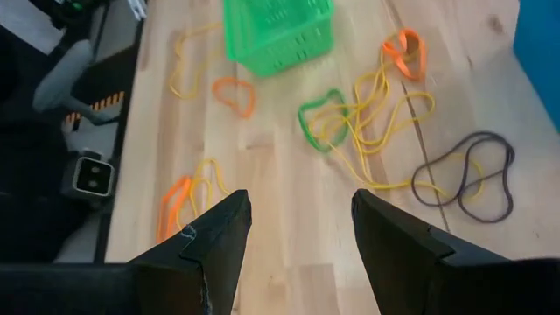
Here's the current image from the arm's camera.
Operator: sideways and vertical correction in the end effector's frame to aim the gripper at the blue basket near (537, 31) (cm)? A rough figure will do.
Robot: 16 to the right; 7 up
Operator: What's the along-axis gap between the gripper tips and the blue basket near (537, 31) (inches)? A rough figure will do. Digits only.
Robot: 4
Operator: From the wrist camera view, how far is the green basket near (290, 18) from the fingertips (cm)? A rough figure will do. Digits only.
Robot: 30
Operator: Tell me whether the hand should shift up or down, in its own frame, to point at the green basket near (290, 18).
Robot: up
